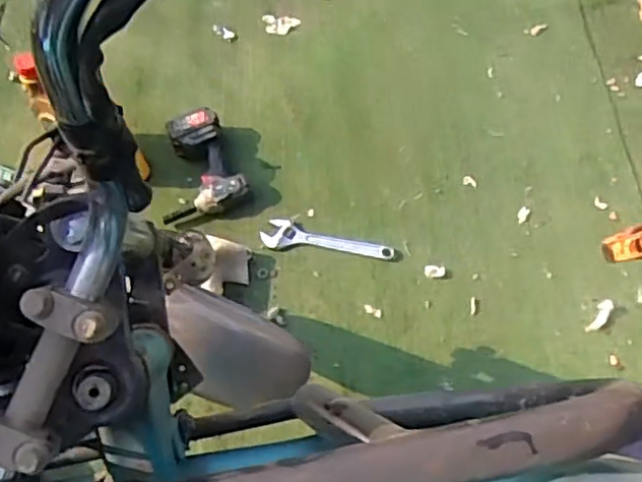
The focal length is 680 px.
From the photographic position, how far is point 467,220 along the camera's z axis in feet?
5.131

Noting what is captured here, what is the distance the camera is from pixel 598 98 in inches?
69.16

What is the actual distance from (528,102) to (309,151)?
59.3cm

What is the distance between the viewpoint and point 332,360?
1413 mm

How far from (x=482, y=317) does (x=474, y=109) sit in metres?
0.600

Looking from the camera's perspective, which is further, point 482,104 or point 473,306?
point 482,104

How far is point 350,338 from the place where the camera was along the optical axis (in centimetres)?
143.9

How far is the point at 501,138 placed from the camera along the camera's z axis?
168.3cm

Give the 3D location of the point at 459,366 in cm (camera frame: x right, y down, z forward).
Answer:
(28.5, 25.8, 139.5)

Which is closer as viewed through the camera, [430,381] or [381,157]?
[430,381]

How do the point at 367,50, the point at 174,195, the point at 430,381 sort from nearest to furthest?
1. the point at 430,381
2. the point at 174,195
3. the point at 367,50

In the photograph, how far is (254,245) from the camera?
5.021ft

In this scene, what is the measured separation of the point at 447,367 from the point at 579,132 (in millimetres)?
720

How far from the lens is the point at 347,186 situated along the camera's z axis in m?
1.597

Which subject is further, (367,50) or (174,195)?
(367,50)

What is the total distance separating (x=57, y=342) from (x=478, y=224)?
128.2 centimetres

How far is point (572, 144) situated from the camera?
168.0cm

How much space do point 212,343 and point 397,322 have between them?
2.051 ft

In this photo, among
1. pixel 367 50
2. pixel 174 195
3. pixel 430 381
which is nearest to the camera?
pixel 430 381

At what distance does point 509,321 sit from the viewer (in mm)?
1449

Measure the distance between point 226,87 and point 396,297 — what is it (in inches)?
32.02

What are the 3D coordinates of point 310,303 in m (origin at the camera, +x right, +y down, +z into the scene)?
(-0.023, 0.135, 1.471)

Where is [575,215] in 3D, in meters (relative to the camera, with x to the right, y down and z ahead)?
(0.593, -0.060, 1.582)
